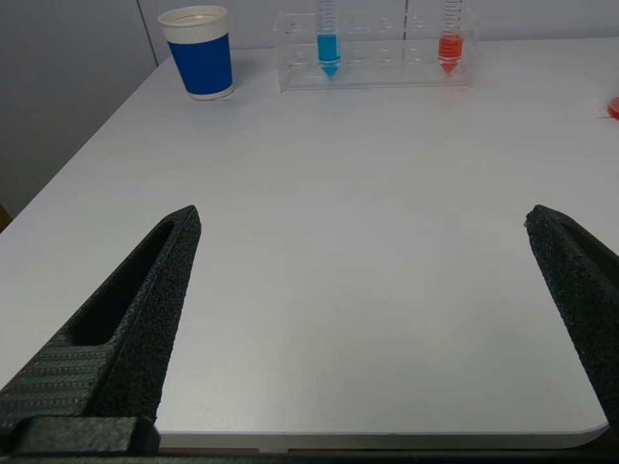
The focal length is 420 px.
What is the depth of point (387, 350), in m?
0.237
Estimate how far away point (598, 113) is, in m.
0.445
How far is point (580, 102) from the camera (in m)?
0.469
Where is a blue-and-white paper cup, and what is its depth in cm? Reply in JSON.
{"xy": [194, 24], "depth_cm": 45.2}
